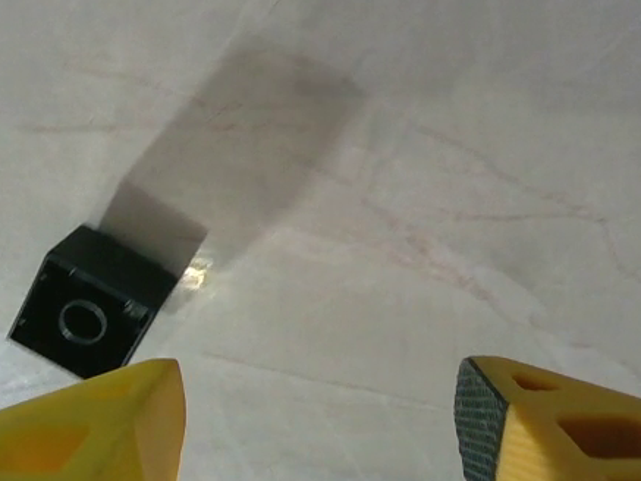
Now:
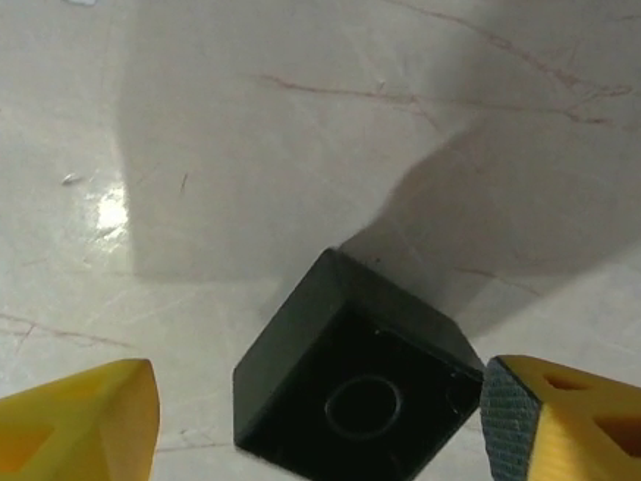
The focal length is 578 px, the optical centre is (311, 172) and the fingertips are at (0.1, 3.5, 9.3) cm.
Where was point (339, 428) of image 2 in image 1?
[71, 339]
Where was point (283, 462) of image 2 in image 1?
[39, 351]
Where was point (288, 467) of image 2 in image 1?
[43, 354]
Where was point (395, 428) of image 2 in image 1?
[103, 338]
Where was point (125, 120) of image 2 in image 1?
out of view
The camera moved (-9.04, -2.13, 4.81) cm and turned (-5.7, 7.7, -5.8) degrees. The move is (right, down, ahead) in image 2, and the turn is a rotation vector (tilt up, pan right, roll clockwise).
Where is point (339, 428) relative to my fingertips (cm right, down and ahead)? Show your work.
Match in image 1: (71, 339)
Lens distortion: small
Corrected for the turn = (71, 339) rotated by (5.7, -7.7, 5.8) degrees = (-33, 258)
Parallax in x = -33 - 339 = -372 px
Pixels from centre = -33 - 311 = -344 px
Depth = (focal length * move right - pixels from centre * move ahead) / parallax = (578 * (-9.04) - (-344) * 4.81) / (-372) = (-5225.12 - (-1654.64)) / (-372) = -3570.48 / (-372) = 9.6 cm
Right of the camera = (x - centre x) * depth / focal length = (339 - 311) * 9.6 / 578 = 0.5 cm
Down from the camera = (y - centre y) * depth / focal length = (428 - 172) * 9.6 / 578 = 4.3 cm
Offset = (right, down, depth) - fingertips = (0.5, 4.3, 9.6) - (0.1, 3.5, 9.3) = (0.4, 0.8, 0.3) cm
Would the fingertips close on that exact spot? yes
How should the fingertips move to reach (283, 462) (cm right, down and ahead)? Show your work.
Match in image 1: (39, 351)
Lens distortion: small
Corrected for the turn = (39, 351) rotated by (5.7, -7.7, 5.8) degrees = (-70, 267)
Parallax in x = -70 - 283 = -353 px
Pixels from centre = -70 - 311 = -381 px
Depth = (focal length * move right - pixels from centre * move ahead) / parallax = (578 * (-9.04) - (-381) * 4.81) / (-353) = (-5225.12 - (-1832.61)) / (-353) = -3392.51 / (-353) = 9.6 cm
Right of the camera = (x - centre x) * depth / focal length = (283 - 311) * 9.6 / 578 = -0.5 cm
Down from the camera = (y - centre y) * depth / focal length = (462 - 172) * 9.6 / 578 = 4.8 cm
Offset = (right, down, depth) - fingertips = (-0.5, 4.8, 9.6) - (0.1, 3.5, 9.3) = (-0.6, 1.3, 0.3) cm
Would the fingertips close on that exact spot? maybe
